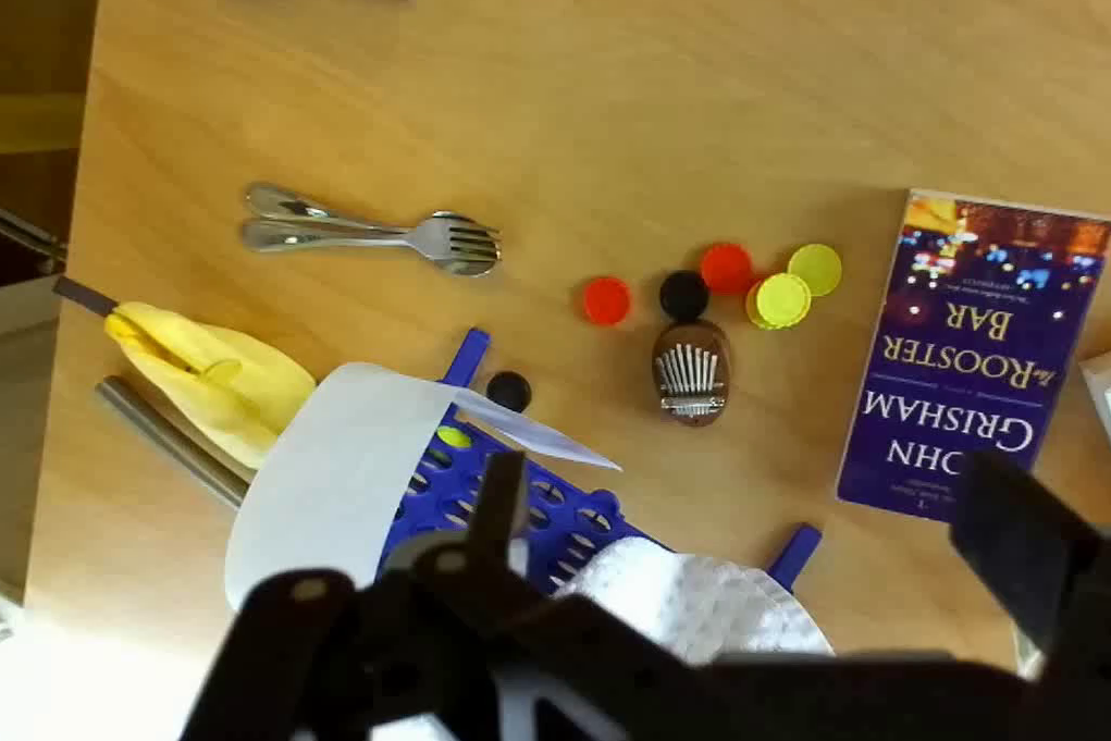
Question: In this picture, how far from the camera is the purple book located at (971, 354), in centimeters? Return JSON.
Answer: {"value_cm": 45.2}

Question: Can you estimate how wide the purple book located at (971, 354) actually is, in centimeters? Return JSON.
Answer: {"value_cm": 10.5}

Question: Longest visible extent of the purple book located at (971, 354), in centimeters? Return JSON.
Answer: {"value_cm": 18.9}

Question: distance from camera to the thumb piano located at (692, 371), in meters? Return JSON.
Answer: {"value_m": 0.497}

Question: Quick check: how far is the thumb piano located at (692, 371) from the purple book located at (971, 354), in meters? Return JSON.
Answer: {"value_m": 0.159}

